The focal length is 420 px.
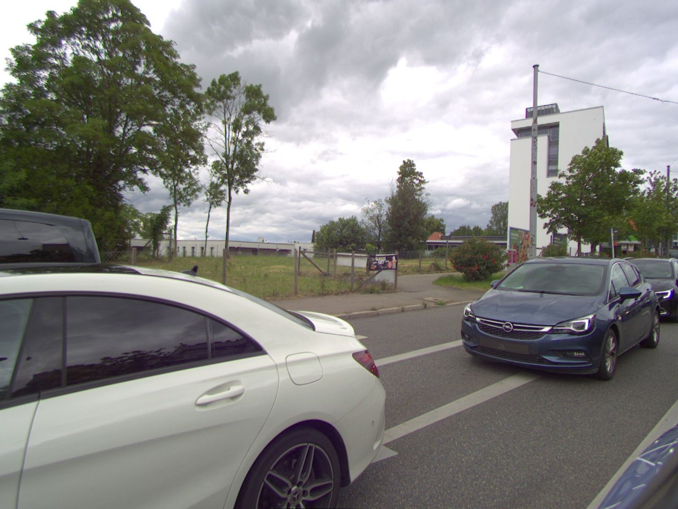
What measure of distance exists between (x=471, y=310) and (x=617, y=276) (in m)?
1.90

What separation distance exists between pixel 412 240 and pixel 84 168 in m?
44.6

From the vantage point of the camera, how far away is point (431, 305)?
1182 centimetres

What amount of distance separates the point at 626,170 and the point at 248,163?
24749mm

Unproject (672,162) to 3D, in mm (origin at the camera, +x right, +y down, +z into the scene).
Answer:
(36810, -9793, 48955)

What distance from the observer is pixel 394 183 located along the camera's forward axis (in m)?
61.8

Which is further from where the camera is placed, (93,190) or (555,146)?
(555,146)

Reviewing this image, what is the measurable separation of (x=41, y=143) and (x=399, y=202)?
45039 millimetres

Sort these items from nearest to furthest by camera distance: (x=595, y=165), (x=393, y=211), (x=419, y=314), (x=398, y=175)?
(x=419, y=314)
(x=595, y=165)
(x=393, y=211)
(x=398, y=175)

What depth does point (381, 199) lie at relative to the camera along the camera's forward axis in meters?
60.5

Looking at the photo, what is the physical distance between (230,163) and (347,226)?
2612cm

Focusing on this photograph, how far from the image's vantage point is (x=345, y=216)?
5680 centimetres

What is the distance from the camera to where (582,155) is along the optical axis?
2907 centimetres

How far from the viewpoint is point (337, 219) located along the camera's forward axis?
190 feet

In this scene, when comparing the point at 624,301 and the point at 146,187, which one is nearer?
the point at 624,301

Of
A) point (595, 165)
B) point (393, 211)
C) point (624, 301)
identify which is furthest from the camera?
point (393, 211)

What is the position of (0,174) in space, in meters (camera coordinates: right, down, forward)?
(-16.09, -3.67, 19.01)

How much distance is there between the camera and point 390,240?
59.9 meters

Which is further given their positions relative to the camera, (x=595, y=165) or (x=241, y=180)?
(x=241, y=180)

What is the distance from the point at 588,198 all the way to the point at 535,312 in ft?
85.3

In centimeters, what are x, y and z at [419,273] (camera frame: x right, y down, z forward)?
(438, 102, 2329)

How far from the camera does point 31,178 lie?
19.6 meters

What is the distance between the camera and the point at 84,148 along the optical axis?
2145 cm
